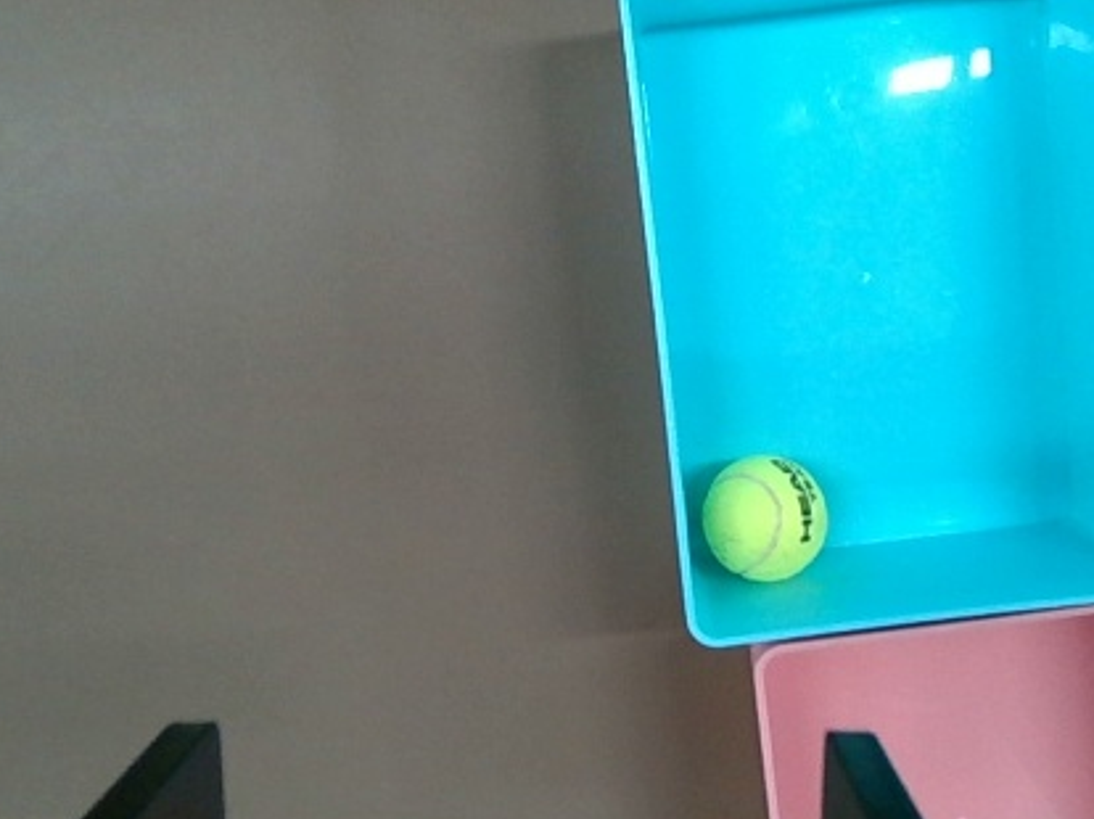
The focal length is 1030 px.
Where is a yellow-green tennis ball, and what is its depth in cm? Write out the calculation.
Location: (765, 508)
Endpoints: (704, 519), (825, 519)
Size in the image = 825 - 704 = 121 px
Actual size ≈ 6.3 cm
Distance from the camera = focal length · actual size / size in the image = 1030 · 6.3 / 121 = 53.6 cm
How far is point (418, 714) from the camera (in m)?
0.597
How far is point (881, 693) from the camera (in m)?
0.594
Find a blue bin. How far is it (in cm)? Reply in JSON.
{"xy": [905, 128], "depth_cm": 55.5}
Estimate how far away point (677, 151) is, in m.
0.557
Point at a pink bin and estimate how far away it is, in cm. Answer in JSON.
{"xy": [1076, 746], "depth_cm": 59.8}
